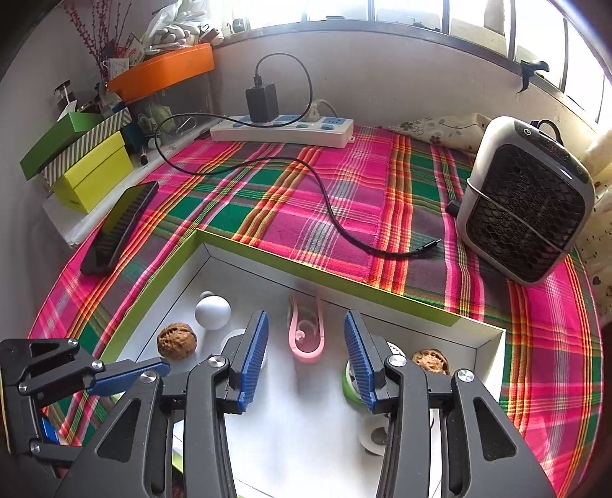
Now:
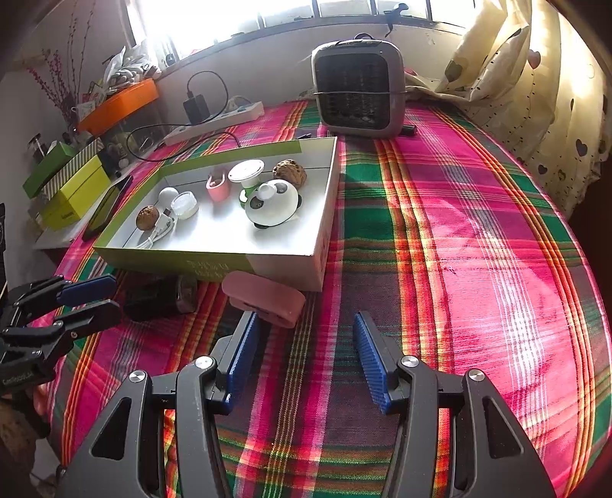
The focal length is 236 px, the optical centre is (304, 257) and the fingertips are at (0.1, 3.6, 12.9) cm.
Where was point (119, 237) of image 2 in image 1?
[131, 345]
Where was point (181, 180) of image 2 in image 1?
[235, 265]
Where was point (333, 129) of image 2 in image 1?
[469, 245]
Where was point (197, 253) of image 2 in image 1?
out of view
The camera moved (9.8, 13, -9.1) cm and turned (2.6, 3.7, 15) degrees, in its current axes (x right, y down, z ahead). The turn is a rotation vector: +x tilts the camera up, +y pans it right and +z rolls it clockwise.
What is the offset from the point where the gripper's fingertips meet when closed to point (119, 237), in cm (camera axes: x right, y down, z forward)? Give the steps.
In image 1: (131, 345)
Lens distortion: too large to triangulate
Depth by eye ≈ 21.0 cm
Right of the camera ≈ -21.4 cm
Down from the camera ≈ -2.2 cm
From the fingertips = (right, down, depth) - fingertips = (-21.4, -2.2, 21.0) - (0.1, 3.6, 12.9) = (-21.5, -5.8, 8.1) cm
Between the fingers? no
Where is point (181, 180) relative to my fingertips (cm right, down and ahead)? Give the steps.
In image 1: (235, 265)
Lens distortion: too large to triangulate
Depth by eye ≈ 26.9 cm
Right of the camera ≈ -16.2 cm
Down from the camera ≈ -10.1 cm
From the fingertips = (right, down, depth) - fingertips = (-16.2, -10.1, 26.9) - (0.1, 3.6, 12.9) = (-16.3, -13.7, 14.0) cm
Between the fingers? no
